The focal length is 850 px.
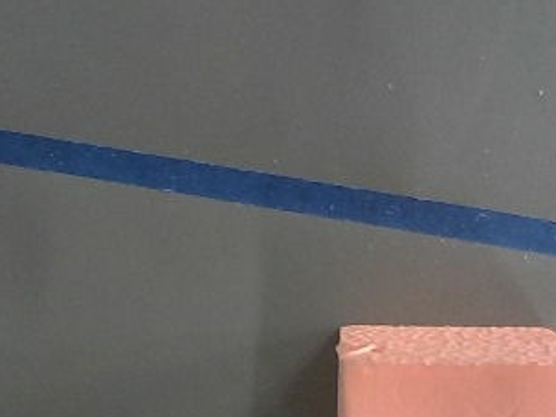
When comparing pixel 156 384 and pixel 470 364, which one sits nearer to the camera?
pixel 470 364

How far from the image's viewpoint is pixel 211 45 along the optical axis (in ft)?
0.810

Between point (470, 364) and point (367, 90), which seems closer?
point (470, 364)

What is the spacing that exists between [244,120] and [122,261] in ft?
0.177

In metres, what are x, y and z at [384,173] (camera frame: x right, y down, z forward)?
(0.031, -0.010, 0.243)

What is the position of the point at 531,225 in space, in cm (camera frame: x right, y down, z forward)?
(7.2, 0.5, 23.9)

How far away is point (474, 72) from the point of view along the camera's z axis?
0.791 ft

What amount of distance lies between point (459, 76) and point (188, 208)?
0.087 m

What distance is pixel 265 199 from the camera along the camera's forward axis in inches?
9.65

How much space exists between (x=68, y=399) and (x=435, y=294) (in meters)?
0.109

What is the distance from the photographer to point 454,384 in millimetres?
179

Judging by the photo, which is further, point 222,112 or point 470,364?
point 222,112

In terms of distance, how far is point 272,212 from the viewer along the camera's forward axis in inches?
9.64

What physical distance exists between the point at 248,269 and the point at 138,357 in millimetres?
40

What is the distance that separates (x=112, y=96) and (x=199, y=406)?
0.092 meters

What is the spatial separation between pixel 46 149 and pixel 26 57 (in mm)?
28

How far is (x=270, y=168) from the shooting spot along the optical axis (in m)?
0.245

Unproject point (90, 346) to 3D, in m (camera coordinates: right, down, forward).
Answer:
(-0.053, 0.039, 0.248)

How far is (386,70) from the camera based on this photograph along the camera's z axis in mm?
243

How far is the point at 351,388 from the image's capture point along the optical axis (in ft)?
0.594

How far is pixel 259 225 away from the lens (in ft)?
0.804
